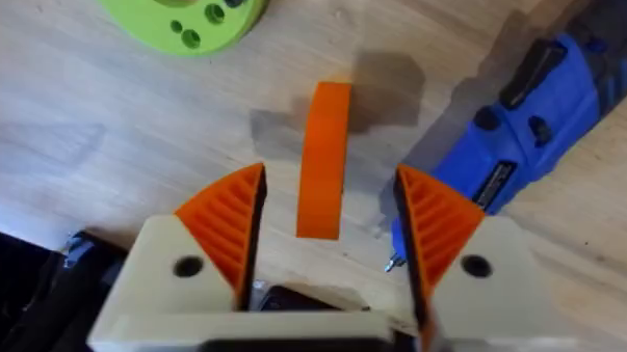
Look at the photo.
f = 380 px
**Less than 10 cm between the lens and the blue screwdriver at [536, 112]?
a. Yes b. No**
b.

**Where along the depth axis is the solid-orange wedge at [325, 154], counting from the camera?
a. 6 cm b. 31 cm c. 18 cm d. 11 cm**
c.

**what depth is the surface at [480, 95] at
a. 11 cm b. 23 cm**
b.

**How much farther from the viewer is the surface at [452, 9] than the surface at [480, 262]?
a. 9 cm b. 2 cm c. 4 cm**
a.

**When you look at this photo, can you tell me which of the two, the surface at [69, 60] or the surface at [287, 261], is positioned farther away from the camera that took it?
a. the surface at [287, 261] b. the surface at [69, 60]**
a.

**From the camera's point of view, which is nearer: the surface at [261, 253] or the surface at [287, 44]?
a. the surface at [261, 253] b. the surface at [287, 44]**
b.

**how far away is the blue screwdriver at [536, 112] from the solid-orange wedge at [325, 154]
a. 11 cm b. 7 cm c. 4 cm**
a.

